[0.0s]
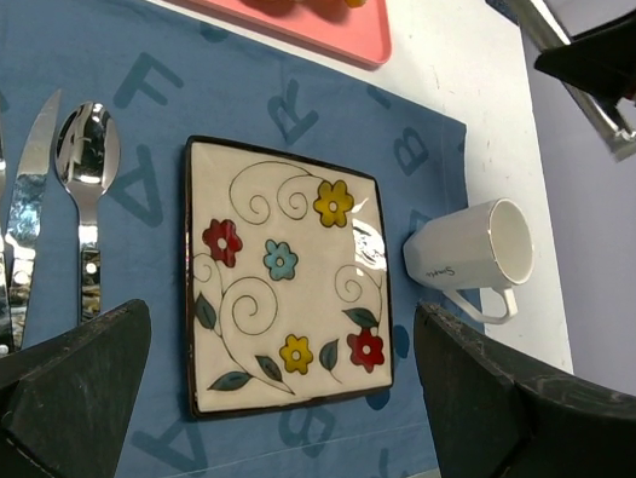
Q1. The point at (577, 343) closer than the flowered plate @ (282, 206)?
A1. No

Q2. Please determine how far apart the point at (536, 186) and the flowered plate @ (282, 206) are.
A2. The 3D distance between the point at (536, 186) and the flowered plate @ (282, 206) comes to 53.4 cm.

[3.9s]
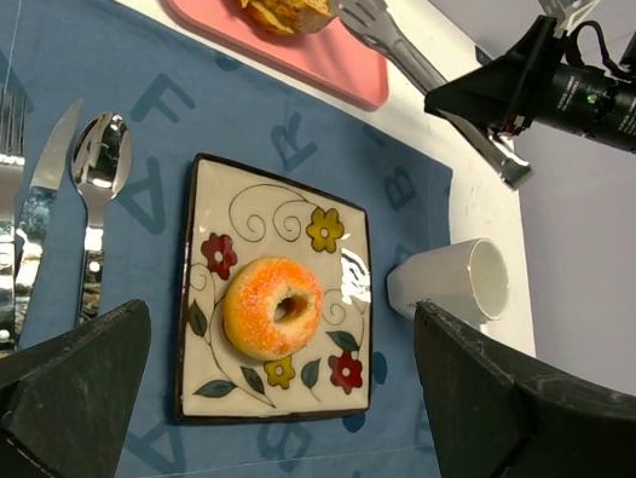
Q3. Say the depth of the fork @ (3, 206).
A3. The distance between the lens and the fork @ (3, 206) is 29.1 cm.

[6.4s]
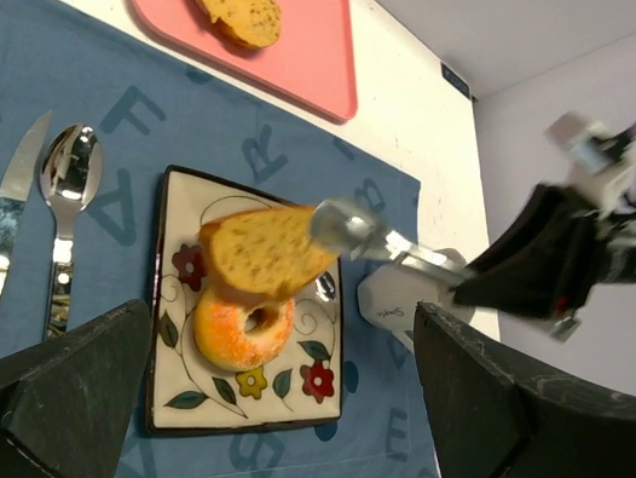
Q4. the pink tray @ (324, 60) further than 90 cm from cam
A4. No

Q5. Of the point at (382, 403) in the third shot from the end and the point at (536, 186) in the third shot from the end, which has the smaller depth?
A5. Between the point at (536, 186) in the third shot from the end and the point at (382, 403) in the third shot from the end, the nearer to the camera turns out to be the point at (382, 403) in the third shot from the end.

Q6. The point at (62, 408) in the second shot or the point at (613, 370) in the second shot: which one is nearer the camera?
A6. When the point at (62, 408) in the second shot and the point at (613, 370) in the second shot are compared by distance to the camera, the closer is the point at (62, 408) in the second shot.

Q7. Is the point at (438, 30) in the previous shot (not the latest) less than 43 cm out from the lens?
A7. No

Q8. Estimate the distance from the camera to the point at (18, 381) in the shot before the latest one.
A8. Seen from the camera, the point at (18, 381) in the shot before the latest one lies at a depth of 7.8 cm.

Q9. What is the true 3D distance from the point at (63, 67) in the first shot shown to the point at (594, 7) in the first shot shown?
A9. The segment joining the point at (63, 67) in the first shot shown and the point at (594, 7) in the first shot shown has a length of 86.8 cm.

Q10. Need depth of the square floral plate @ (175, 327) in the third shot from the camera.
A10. The square floral plate @ (175, 327) in the third shot sits 36.3 cm from the camera.

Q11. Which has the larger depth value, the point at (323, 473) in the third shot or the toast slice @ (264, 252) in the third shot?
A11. Of the point at (323, 473) in the third shot and the toast slice @ (264, 252) in the third shot, the one sitting further away is the point at (323, 473) in the third shot.

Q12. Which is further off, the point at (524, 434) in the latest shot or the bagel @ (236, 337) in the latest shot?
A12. Of the point at (524, 434) in the latest shot and the bagel @ (236, 337) in the latest shot, the camera is farther from the bagel @ (236, 337) in the latest shot.

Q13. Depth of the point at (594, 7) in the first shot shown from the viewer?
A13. Judging by eye, the point at (594, 7) in the first shot shown is 83.7 cm from the camera.

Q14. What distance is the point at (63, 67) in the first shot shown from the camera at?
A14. The depth at the point at (63, 67) in the first shot shown is 32.6 cm.

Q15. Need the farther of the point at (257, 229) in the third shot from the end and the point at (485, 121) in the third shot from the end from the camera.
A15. In terms of distance to the camera, between the point at (257, 229) in the third shot from the end and the point at (485, 121) in the third shot from the end the larger belongs to the point at (485, 121) in the third shot from the end.

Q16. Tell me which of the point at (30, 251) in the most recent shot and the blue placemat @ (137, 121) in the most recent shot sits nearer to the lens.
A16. Of the point at (30, 251) in the most recent shot and the blue placemat @ (137, 121) in the most recent shot, nearest the camera position is the point at (30, 251) in the most recent shot.

